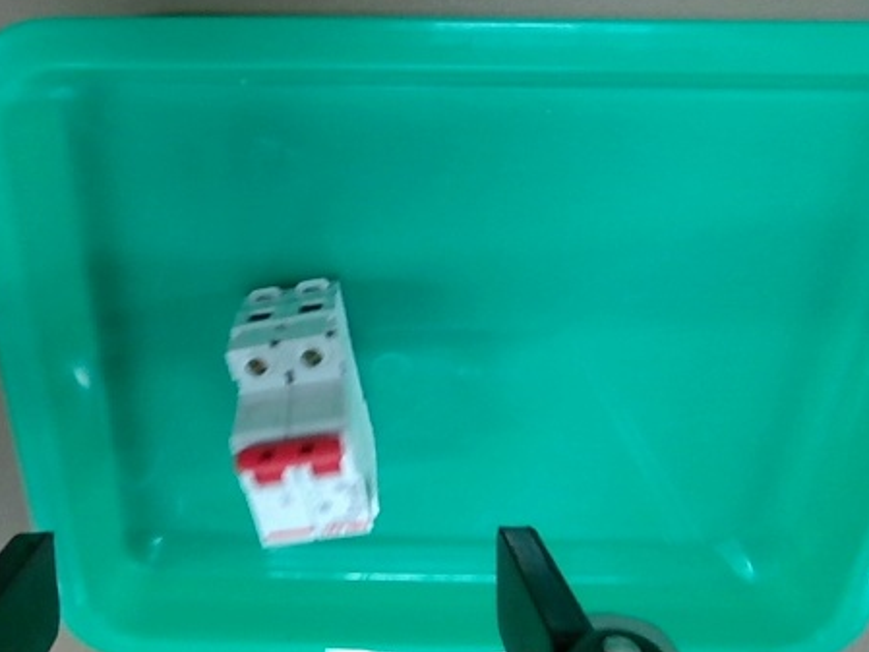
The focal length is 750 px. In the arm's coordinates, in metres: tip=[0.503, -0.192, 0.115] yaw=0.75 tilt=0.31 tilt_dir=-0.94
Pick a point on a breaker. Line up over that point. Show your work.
Breaker: at (300, 416)
Spot straight below the gripper: (296, 361)
Offset right in the picture ≈ 0.002 m
Offset up in the picture ≈ -0.010 m
Picture right, in the arm's axes = (cos(yaw), sin(yaw)) = (cos(0.75), sin(0.75)) = (0.732, 0.682)
Picture up, in the arm's axes = (-sin(yaw), cos(yaw)) = (-0.682, 0.732)
Move = offset right × picture right + offset up × picture up = 0.002 × (0.732, 0.682) + (-0.010) × (-0.682, 0.732) = (0.008, -0.006) m
New position = tip + move = (0.503, -0.192) + (0.008, -0.006) = (0.511, -0.198) m
Distance to move = √(0.008² + (-0.006)²) = 0.010 m
Already lined up (within 0.02 m)? 0.010 < 0.02, so yes
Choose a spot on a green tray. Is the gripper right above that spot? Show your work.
Green tray: at (670, 287)
Spot straight below the gripper: (296, 361)
Offset right in the picture ≈ 0.131 m
Offset up in the picture ≈ 0.005 m
Picture right, in the arm's axes = (cos(yaw), sin(yaw)) = (cos(0.75), sin(0.75)) = (0.732, 0.682)
Picture up, in the arm's axes = (-sin(yaw), cos(yaw)) = (-0.682, 0.732)
Move = offset right × picture right + offset up × picture up = 0.131 × (0.732, 0.682) + 0.005 × (-0.682, 0.732) = (0.092, 0.093) m
New position = tip + move = (0.503, -0.192) + (0.092, 0.093) = (0.595, -0.099) m
Distance to move = √(0.092² + 0.093²) = 0.131 m
Lined up (within 0.02 m)? 0.131 ≥ 0.02, so no
